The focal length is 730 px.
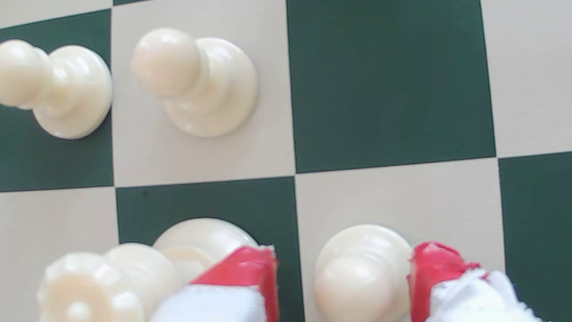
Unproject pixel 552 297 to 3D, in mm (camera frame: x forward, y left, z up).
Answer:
(125, -49, -26)

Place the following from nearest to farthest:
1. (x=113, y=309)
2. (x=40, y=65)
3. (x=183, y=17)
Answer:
(x=113, y=309), (x=40, y=65), (x=183, y=17)

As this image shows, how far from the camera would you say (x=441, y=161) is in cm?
13.1

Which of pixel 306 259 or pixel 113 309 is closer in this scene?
pixel 113 309

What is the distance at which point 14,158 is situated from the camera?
14.9 centimetres

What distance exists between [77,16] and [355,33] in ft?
0.198

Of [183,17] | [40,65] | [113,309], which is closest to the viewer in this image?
[113,309]

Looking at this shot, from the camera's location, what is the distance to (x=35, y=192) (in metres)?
0.147

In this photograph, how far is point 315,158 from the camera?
13.5cm

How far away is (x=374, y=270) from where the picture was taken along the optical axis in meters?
0.105

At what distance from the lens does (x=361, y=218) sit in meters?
0.133

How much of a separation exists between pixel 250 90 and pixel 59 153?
4.5cm

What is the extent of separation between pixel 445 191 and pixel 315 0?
0.145ft

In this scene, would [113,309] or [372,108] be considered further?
[372,108]

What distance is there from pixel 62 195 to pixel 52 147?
0.035 ft

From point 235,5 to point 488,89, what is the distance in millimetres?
52

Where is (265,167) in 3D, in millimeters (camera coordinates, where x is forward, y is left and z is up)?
(137, 4, -1)

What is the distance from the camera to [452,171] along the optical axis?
0.130 meters

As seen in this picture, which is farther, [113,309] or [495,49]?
[495,49]

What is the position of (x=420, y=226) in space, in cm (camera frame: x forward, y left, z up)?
(13.1, -2.4, -1.2)

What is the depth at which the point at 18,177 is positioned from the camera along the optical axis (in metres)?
0.149

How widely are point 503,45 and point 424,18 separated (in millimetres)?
16

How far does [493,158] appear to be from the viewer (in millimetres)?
129
